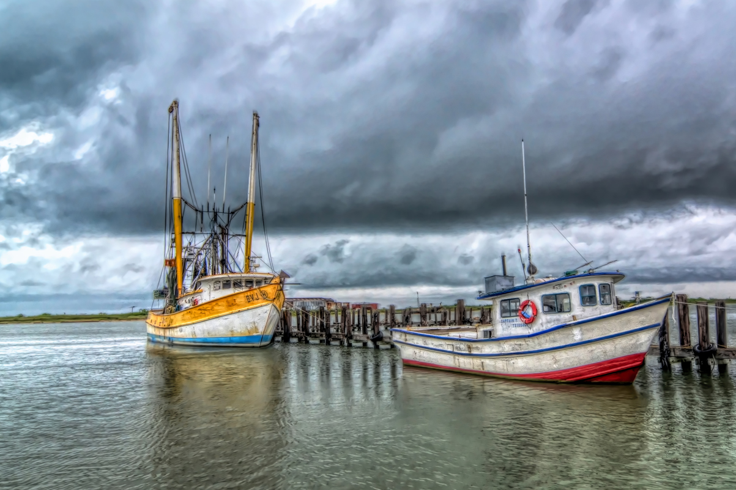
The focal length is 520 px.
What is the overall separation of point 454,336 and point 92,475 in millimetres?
15869

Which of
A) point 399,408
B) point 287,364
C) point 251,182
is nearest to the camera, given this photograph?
point 399,408

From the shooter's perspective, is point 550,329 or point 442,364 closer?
point 550,329

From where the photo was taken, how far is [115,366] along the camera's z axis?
35274 mm

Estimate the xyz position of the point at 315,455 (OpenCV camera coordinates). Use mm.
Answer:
(-1070, 4586, 11815)

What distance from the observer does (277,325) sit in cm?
4378

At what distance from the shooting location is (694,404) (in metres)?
15.6

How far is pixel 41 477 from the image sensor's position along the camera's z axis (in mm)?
11368

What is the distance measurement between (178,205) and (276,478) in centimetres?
3941

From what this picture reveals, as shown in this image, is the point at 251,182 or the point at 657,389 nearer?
the point at 657,389

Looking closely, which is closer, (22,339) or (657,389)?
(657,389)

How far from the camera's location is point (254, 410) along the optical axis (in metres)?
17.5

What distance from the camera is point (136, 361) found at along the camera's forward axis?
38226mm

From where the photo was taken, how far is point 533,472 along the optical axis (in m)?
9.73

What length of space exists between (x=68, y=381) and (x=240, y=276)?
48.2 ft

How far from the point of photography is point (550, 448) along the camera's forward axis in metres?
11.3

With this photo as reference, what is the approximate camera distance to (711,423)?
13.0m

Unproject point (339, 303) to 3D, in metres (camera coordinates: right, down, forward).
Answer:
(-3.33, 7.60, 68.12)

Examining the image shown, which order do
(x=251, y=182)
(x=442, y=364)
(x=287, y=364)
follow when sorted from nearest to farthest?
(x=442, y=364) < (x=287, y=364) < (x=251, y=182)

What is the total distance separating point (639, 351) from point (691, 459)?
8208 millimetres

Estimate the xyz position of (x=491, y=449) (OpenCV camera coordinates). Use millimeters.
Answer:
(2752, 4489, 11411)

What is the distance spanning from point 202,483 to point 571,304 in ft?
44.9

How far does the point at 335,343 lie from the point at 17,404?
101 ft
